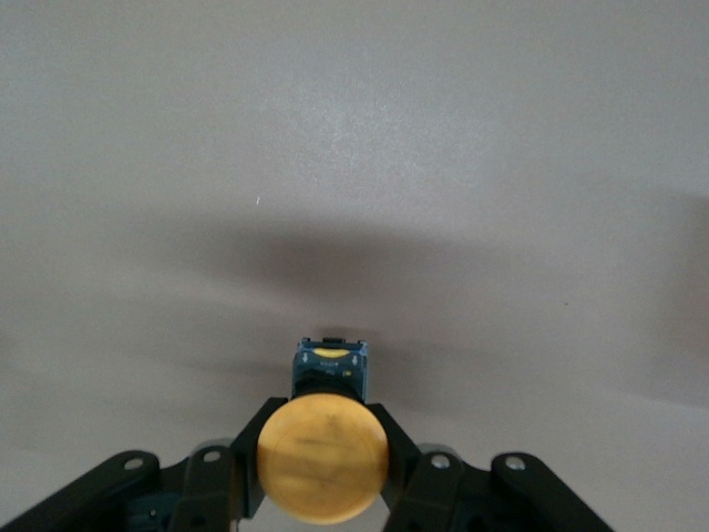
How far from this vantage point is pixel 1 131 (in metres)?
0.21

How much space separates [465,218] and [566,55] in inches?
3.64

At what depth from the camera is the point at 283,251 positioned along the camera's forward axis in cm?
22.1

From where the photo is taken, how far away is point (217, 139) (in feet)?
0.70

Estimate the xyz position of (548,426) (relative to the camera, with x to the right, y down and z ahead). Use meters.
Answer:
(0.107, 0.089, 0.238)

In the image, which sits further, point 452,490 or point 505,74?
point 505,74

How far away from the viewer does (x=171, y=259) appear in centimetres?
22.1

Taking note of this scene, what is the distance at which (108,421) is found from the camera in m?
0.23

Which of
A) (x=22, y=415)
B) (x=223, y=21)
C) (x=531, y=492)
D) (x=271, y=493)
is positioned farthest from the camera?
(x=22, y=415)

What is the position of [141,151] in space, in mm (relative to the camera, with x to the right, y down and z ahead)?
(-108, -58, 213)

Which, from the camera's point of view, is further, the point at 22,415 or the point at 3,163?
the point at 22,415

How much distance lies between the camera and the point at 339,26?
0.672ft

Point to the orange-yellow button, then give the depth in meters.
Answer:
(322, 460), 0.120 meters

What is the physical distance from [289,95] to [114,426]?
0.20 metres

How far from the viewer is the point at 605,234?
0.728ft

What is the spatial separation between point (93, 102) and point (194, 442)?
0.18 m

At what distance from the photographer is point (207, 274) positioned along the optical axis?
222mm

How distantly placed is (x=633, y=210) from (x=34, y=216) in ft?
1.01
